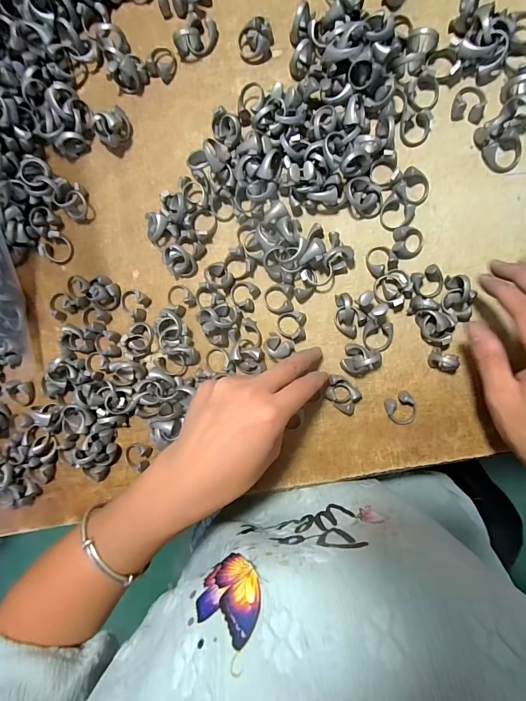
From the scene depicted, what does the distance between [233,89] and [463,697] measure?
0.40m

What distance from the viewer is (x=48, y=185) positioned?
12.25 inches

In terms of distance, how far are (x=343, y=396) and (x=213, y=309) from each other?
129mm

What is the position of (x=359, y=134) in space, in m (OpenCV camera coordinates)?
(0.071, -0.160, 0.279)

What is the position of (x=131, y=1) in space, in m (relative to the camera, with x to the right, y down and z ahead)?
(-0.110, -0.290, 0.313)

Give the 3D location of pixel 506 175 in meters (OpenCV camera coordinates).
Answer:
(0.185, -0.133, 0.286)

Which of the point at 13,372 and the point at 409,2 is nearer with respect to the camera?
the point at 409,2

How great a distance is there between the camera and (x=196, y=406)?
25.5 cm

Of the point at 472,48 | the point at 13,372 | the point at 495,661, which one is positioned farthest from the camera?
the point at 13,372

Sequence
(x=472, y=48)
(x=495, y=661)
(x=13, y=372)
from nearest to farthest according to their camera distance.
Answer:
(x=495, y=661)
(x=472, y=48)
(x=13, y=372)

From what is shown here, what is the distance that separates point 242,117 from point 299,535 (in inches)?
12.60

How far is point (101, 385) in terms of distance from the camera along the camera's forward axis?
0.34 meters

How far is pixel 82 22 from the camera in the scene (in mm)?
310

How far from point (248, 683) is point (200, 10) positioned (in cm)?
44.5

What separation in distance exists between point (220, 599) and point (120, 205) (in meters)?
0.30

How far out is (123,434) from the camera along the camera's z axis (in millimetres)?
341

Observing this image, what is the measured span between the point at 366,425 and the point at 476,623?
15.4 cm

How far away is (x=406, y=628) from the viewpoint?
175 millimetres

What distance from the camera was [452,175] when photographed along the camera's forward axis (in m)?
0.29

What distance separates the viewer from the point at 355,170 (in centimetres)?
28.6

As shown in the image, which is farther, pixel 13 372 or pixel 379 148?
pixel 13 372

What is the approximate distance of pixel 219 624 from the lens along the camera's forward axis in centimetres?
18.7
